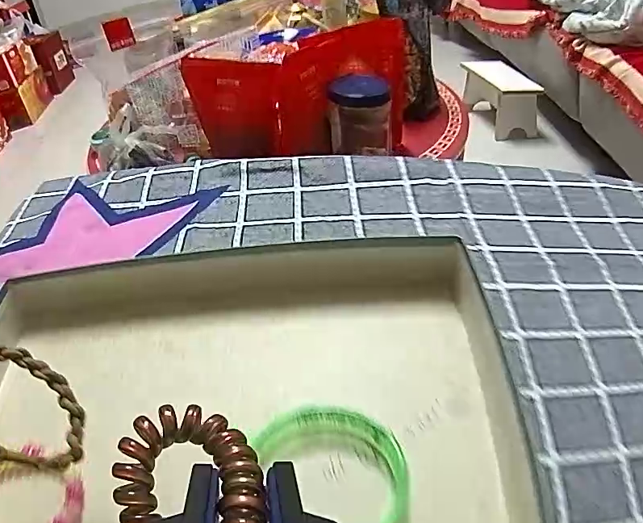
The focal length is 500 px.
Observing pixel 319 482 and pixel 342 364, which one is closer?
pixel 319 482

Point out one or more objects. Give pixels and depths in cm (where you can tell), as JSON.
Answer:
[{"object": "green bangle", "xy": [336, 475]}, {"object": "tray", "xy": [235, 330], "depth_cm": 27.6}, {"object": "brown coiled spiral bracelet", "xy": [195, 467]}]

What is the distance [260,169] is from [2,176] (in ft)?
6.10

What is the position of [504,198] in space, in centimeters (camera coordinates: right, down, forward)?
(14.4, -5.3, 37.1)

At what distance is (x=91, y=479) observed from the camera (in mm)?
205

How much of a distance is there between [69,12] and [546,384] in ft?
16.34

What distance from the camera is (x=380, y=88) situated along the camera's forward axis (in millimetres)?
685

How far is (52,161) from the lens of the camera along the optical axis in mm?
1776

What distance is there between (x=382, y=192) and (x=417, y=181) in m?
0.03

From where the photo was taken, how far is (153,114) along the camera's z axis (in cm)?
76.9

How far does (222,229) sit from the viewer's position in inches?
14.20

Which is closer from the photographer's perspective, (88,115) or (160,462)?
(160,462)

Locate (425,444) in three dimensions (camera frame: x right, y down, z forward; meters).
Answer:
(0.051, 0.083, 0.218)

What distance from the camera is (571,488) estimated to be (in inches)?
7.76

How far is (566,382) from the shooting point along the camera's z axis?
24.3cm

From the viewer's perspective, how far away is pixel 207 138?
755 mm

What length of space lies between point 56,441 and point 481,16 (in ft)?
7.20

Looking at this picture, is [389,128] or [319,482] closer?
[319,482]
